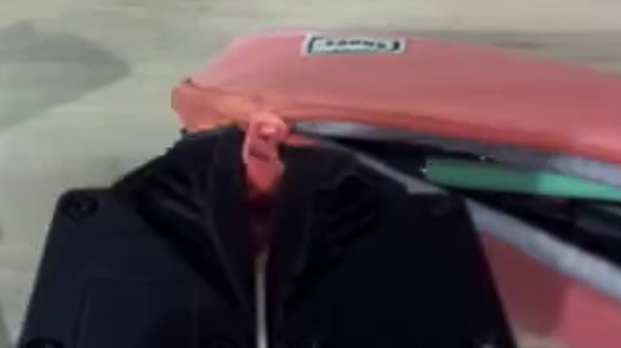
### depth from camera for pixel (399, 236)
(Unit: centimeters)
13.9 cm

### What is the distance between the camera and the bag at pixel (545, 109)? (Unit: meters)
0.208 m

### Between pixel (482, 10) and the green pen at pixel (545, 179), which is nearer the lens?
the green pen at pixel (545, 179)

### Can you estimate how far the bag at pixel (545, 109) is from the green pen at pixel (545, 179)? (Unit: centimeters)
2.0 cm

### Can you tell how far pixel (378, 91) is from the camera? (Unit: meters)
0.212 m

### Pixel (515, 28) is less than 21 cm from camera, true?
no

